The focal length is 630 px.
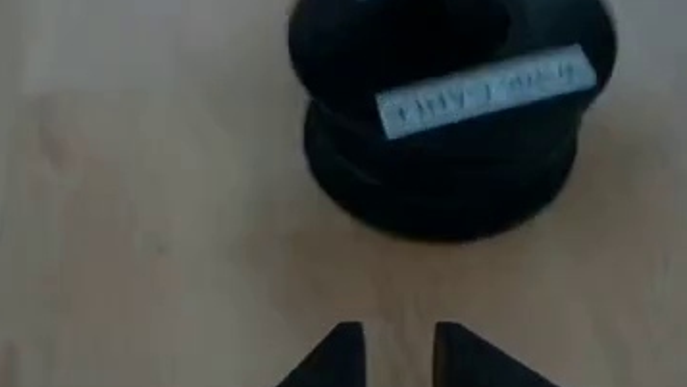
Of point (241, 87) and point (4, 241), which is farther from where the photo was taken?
point (241, 87)

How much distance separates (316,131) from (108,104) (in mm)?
62

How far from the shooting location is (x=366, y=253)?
0.141 meters

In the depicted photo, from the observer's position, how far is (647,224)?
0.142 meters

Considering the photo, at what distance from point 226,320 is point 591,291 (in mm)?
78

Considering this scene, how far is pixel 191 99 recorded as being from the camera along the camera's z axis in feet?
0.566

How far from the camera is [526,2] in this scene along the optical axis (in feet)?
0.449

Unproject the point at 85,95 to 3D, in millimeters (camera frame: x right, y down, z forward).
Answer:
(-71, -27, 176)

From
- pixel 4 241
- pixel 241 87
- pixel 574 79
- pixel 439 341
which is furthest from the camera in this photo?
pixel 241 87

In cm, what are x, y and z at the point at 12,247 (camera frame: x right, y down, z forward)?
(-7.8, 1.3, 14.7)

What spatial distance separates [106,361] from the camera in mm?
129

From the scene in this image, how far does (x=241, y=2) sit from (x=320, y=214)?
0.082 m

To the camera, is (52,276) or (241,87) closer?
(52,276)

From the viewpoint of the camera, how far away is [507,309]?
0.131 metres

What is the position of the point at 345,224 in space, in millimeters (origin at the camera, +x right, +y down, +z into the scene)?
(0, 7, 146)

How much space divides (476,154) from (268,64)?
0.079 m

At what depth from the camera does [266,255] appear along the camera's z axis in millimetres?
142

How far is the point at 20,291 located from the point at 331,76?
0.279 feet

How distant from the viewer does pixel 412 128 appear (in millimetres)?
122

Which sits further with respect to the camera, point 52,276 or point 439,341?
point 52,276

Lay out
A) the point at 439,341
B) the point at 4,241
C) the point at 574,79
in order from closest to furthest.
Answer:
1. the point at 439,341
2. the point at 574,79
3. the point at 4,241

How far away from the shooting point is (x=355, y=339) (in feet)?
0.315
